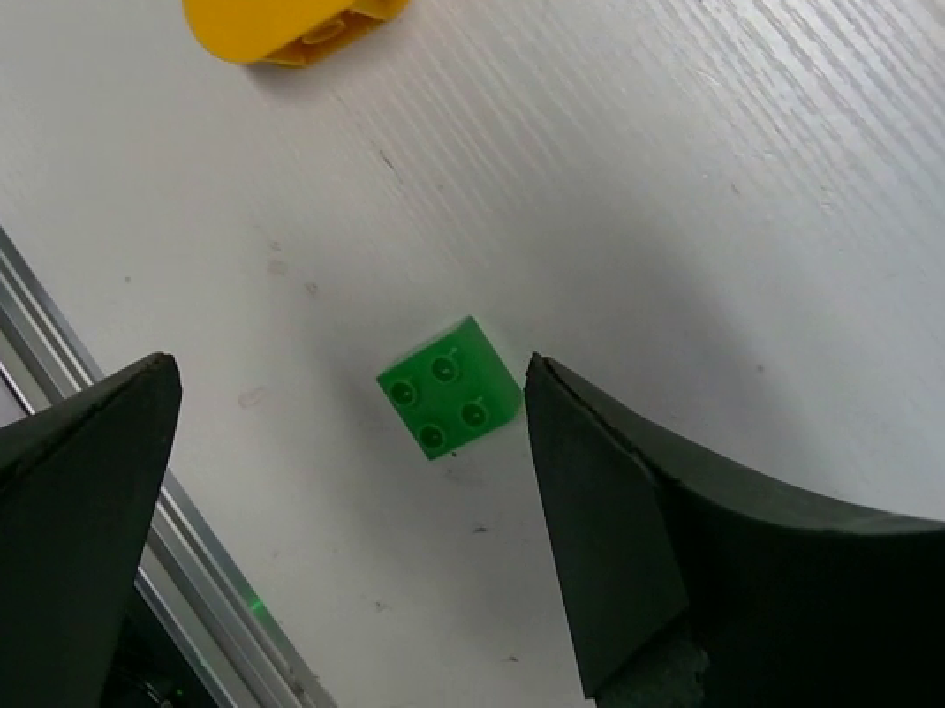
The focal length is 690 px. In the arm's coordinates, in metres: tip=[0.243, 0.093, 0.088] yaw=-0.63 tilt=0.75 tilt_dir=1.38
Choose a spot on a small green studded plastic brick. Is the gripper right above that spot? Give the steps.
Small green studded plastic brick: pixel (453, 391)
Spot straight below the gripper: (450, 297)
Error right in the image ≈ 0.007 m
Error up in the image ≈ -0.025 m
Image right, in the arm's axes = (cos(yaw), sin(yaw)) = (cos(-0.63), sin(-0.63)) = (0.808, -0.589)
Image up, in the arm's axes = (-sin(yaw), cos(yaw)) = (0.589, 0.808)
Move = error right × image right + error up × image up = 0.007 × (0.808, -0.589) + (-0.025) × (0.589, 0.808) = (-0.009, -0.024) m
Goal = tip + move = (0.243, 0.093) + (-0.009, -0.024) = (0.234, 0.069) m
Distance to move = √((-0.009)² + (-0.024)²) = 0.026 m
Lined up (within 0.02 m)? 0.026 ≥ 0.02, so no
